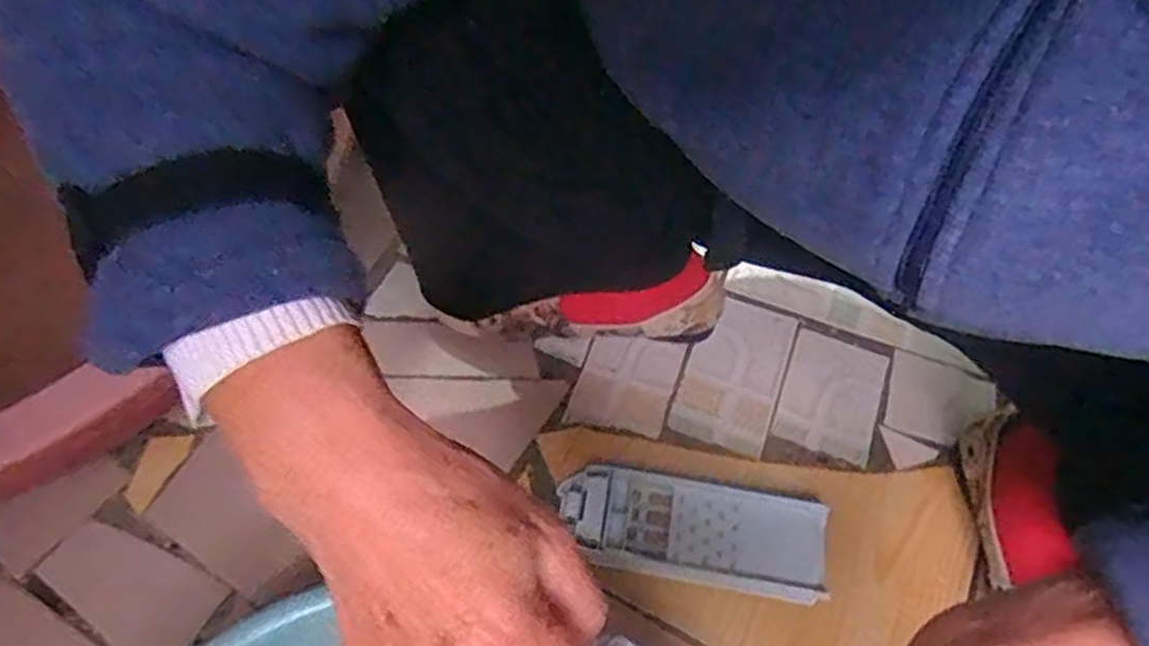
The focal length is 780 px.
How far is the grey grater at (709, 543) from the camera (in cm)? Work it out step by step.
Edge pixels: (557, 507), (825, 555)
Actual span ≈ 19.5 cm
Span in the image = √((825 − 557)² + (555 − 507)²) = 272 px
Distance = focal length × actual span / span in the image = 780 × 19.5 / 272 = 55.9 cm
